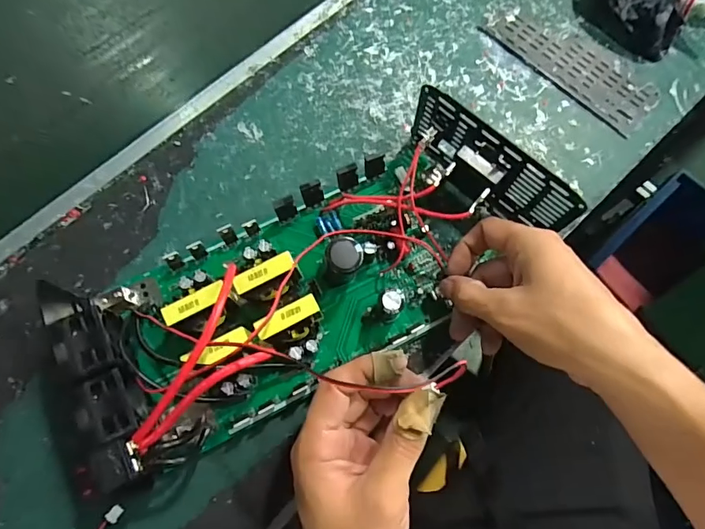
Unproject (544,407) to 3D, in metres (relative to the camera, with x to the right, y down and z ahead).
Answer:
(0.211, 0.157, 0.486)

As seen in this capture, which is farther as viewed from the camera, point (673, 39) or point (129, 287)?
point (673, 39)

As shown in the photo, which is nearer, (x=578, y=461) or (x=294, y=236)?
(x=294, y=236)

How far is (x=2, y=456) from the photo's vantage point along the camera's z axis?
29.5cm

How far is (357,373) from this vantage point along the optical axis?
0.251 m

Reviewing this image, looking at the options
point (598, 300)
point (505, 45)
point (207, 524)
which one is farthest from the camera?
point (505, 45)

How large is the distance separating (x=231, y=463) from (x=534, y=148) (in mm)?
324

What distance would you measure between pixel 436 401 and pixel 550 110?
0.858 feet

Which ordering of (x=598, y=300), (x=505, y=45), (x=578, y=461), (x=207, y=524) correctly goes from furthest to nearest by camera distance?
(x=578, y=461) > (x=505, y=45) > (x=207, y=524) > (x=598, y=300)

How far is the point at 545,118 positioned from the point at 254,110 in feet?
0.782

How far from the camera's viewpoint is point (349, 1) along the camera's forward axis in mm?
395

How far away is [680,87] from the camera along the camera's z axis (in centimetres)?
36.9

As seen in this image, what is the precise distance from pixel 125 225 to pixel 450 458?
1.507 ft

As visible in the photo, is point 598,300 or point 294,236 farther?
point 294,236

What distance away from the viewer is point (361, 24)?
0.386 metres

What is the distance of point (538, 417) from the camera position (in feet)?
1.599

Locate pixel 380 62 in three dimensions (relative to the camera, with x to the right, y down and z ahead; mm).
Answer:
(24, -171, 377)

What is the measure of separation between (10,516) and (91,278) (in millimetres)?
157

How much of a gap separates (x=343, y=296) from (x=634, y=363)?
7.09 inches

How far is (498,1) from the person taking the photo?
1.285ft

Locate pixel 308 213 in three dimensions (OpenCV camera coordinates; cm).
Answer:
(-3.3, -3.8, 33.7)

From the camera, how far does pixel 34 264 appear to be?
1.071 feet

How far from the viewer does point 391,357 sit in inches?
9.80
